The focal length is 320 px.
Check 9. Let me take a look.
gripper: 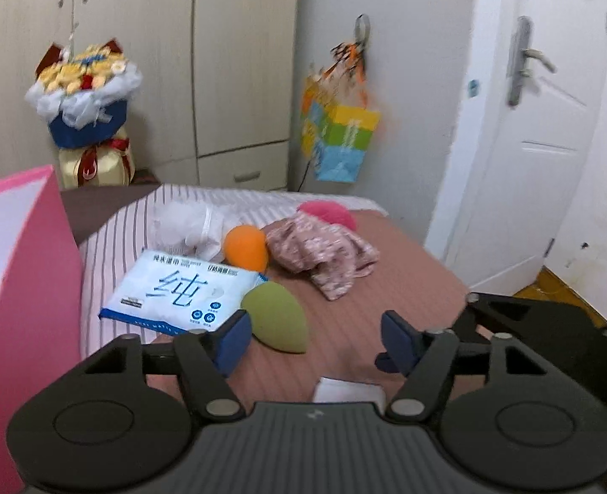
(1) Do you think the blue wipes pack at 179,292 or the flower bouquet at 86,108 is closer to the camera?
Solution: the blue wipes pack
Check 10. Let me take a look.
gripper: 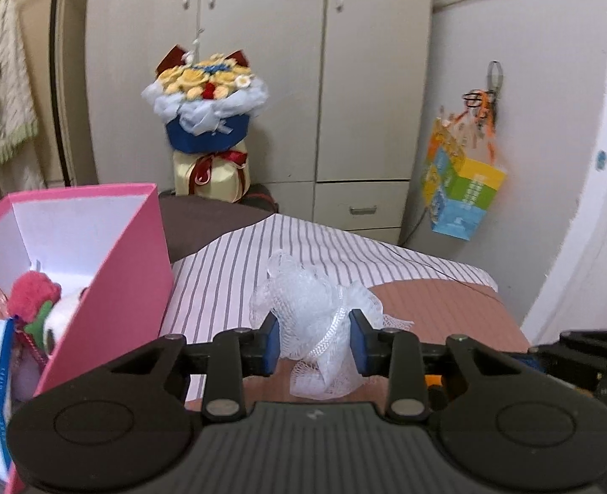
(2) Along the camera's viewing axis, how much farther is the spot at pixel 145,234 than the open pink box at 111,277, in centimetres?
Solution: 6.0 centimetres
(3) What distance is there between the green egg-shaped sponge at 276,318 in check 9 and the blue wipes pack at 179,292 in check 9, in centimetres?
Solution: 8.1 centimetres
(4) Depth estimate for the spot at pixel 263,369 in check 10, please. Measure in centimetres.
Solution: 9.9 centimetres
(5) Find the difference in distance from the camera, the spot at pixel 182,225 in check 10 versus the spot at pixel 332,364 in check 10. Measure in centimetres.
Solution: 26.6 centimetres
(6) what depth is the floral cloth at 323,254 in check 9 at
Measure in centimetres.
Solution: 24.0 centimetres
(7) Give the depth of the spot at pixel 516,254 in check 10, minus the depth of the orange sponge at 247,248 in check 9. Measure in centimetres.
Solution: 29.1 centimetres
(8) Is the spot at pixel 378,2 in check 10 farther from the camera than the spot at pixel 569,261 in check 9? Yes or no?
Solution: no
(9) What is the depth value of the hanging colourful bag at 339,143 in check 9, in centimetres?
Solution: 68.2 centimetres
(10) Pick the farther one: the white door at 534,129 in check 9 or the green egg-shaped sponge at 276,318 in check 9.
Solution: the white door
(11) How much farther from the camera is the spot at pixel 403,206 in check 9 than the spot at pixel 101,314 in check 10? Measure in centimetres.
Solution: 54.9 centimetres
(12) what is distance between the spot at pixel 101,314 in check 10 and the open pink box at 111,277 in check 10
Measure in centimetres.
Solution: 2.6 centimetres
